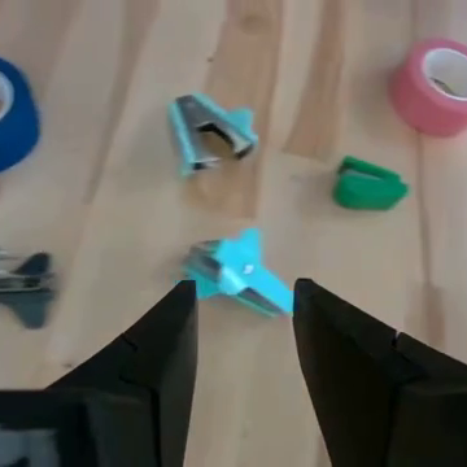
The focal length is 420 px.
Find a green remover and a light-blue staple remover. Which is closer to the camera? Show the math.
Green remover: at (369, 184), depth ≈ 23.6 cm
Light-blue staple remover: at (239, 275), depth ≈ 18.3 cm
Compare the depths: 18.3 < 23.6
Closer: light-blue staple remover
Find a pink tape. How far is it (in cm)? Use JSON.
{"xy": [444, 86], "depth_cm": 27.7}
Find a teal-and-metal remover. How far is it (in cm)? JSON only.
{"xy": [213, 126], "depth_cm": 23.7}
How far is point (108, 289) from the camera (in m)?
0.207
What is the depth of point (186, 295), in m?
0.095
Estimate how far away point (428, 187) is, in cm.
26.0
